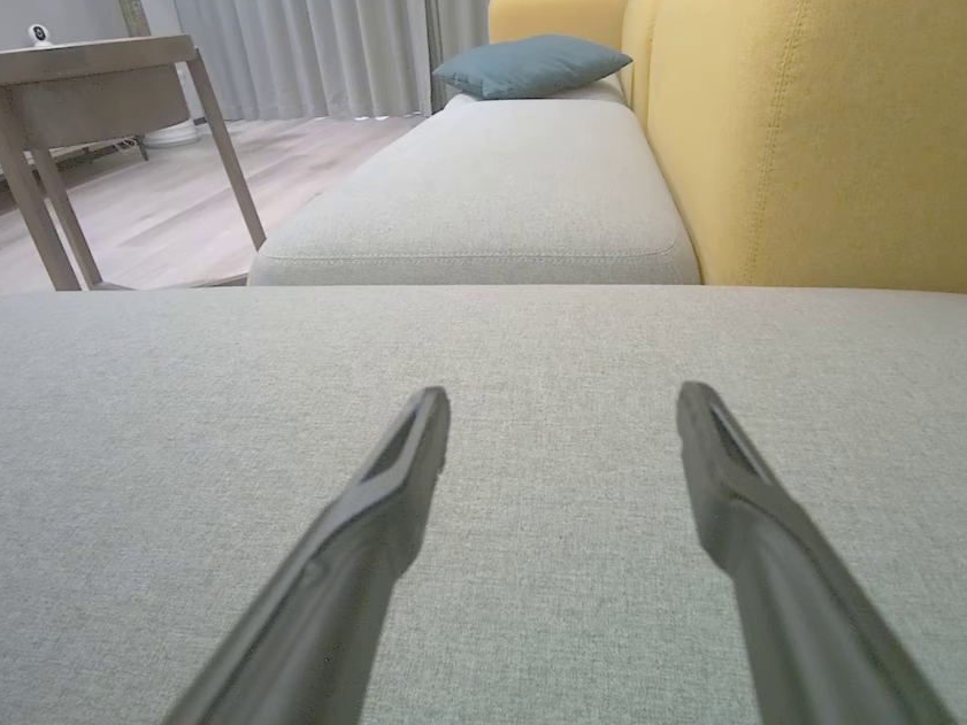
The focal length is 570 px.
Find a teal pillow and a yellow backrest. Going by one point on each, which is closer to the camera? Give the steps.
Teal pillow: at (540, 66), depth ≈ 164.0 cm
Yellow backrest: at (879, 37), depth ≈ 47.1 cm
Comparison: 47.1 < 164.0
Closer: yellow backrest
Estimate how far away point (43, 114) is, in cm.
91.9
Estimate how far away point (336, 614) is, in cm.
6.4
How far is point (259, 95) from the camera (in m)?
3.739
